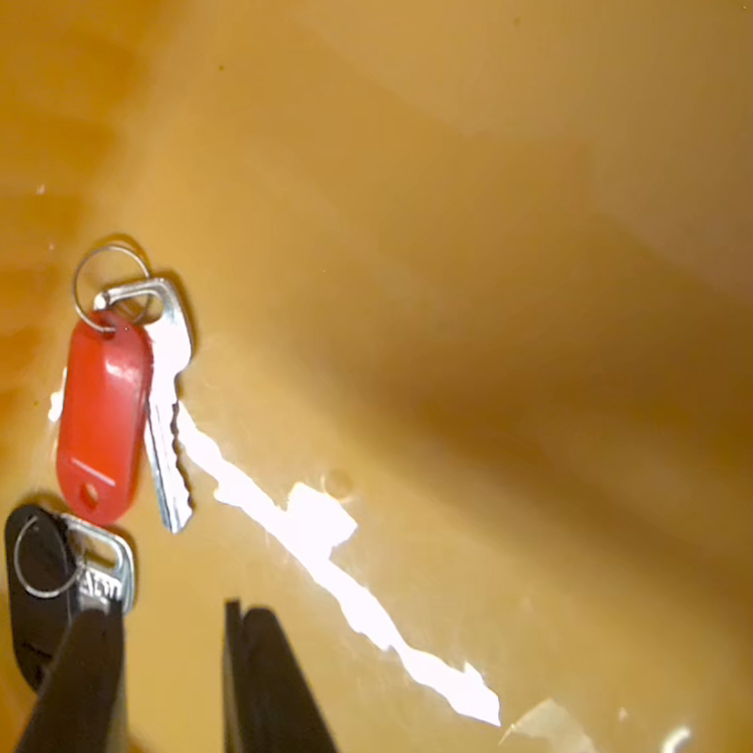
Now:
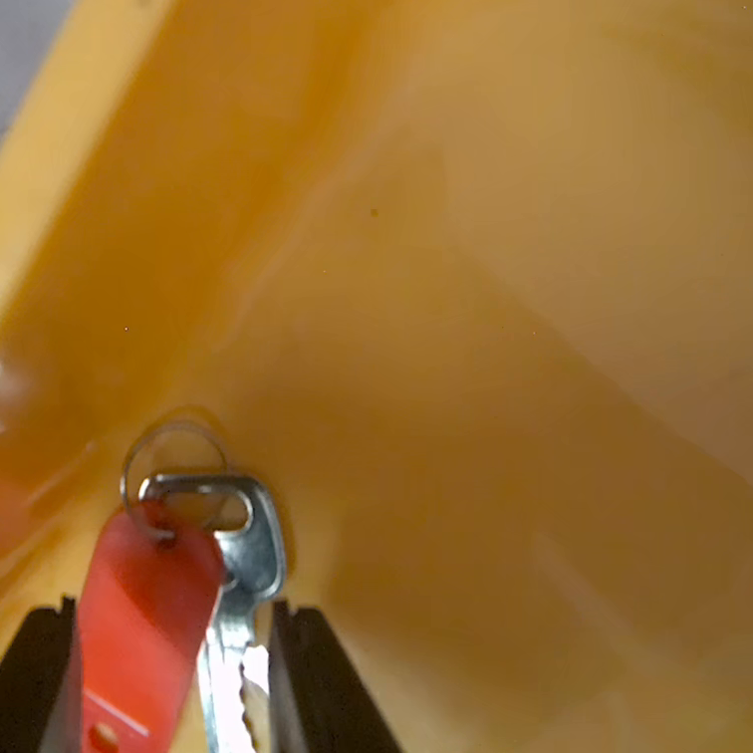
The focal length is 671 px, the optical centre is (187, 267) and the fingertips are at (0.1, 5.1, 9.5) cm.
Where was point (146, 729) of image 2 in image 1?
[114, 481]
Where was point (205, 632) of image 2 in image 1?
[146, 402]
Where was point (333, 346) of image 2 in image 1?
[204, 167]
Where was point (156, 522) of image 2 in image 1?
[101, 321]
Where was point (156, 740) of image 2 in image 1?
[121, 488]
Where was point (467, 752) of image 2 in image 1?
[337, 470]
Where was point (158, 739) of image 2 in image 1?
[122, 487]
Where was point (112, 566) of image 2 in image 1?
[80, 363]
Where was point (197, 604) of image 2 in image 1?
[138, 381]
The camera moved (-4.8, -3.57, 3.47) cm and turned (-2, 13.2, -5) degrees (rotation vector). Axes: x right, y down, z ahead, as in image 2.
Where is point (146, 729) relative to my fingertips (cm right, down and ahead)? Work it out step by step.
Match in image 1: (114, 481)
Lens distortion: small
Without the rotation = (114, 481) rotated by (2, -13.2, 5) degrees = (-66, 452)
Parallax in y = 452 - 729 = -277 px
Pixels from centre = 452 - 267 = 185 px
Depth = (focal length * move down - pixels from centre * move ahead) / parallax = (671 * (-3.57) - 185 * 3.47) / (-277) = (-2395.47 - 641.95) / (-277) = -3037.42 / (-277) = 11.0 cm
Right of the camera ≈ -0.7 cm
Down from the camera ≈ 7.1 cm
Offset = (right, down, depth) - fingertips = (-0.7, 7.1, 11.0) - (0.1, 5.1, 9.5) = (-0.8, 2.0, 1.5) cm
Is that point where the fingertips would close? no
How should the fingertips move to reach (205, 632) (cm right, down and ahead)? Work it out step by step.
Match in image 1: (146, 402)
Lens distortion: small
Without the rotation = (146, 402) rotated by (2, -13.2, 5) degrees = (-25, 372)
Parallax in y = 372 - 632 = -260 px
Pixels from centre = 372 - 267 = 105 px
Depth = (focal length * move down - pixels from centre * move ahead) / parallax = (671 * (-3.57) - 105 * 3.47) / (-260) = (-2395.47 - 364.35) / (-260) = -2759.82 / (-260) = 10.6 cm
Right of the camera ≈ 0.3 cm
Down from the camera ≈ 5.4 cm
Offset = (right, down, depth) - fingertips = (0.3, 5.4, 10.6) - (0.1, 5.1, 9.5) = (0.2, 0.3, 1.1) cm
Is that point where the fingertips would close? maybe
